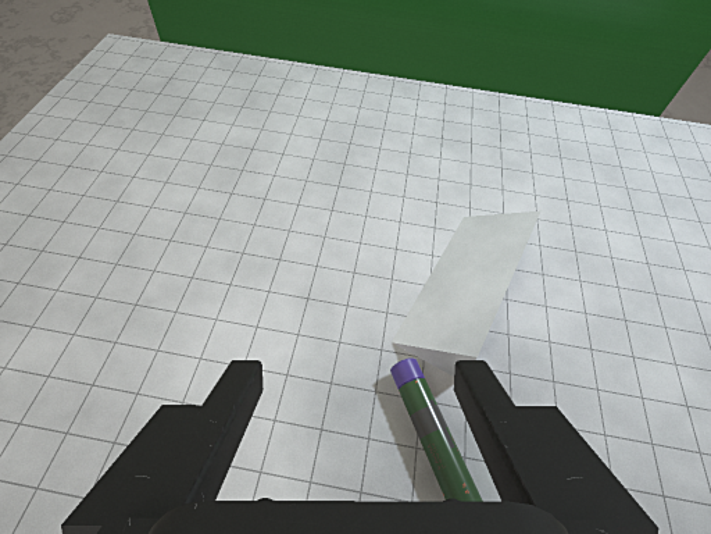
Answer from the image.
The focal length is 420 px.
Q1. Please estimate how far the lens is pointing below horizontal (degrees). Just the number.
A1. 56

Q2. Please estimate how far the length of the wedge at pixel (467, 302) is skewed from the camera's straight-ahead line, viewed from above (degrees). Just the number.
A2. 25

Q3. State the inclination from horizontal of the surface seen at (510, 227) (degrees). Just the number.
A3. 37

